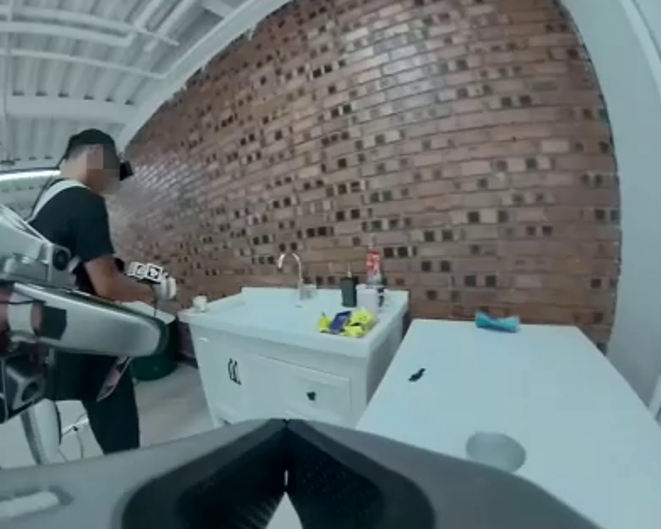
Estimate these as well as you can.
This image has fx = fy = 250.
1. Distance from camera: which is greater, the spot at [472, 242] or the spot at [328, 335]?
My answer is the spot at [472, 242].
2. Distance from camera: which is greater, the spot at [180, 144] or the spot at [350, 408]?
My answer is the spot at [180, 144].
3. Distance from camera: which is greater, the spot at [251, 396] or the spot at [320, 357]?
My answer is the spot at [251, 396].
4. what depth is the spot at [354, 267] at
Somewhere near 121.0 centimeters.
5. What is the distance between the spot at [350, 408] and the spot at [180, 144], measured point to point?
About 213.8 centimeters, straight-line.
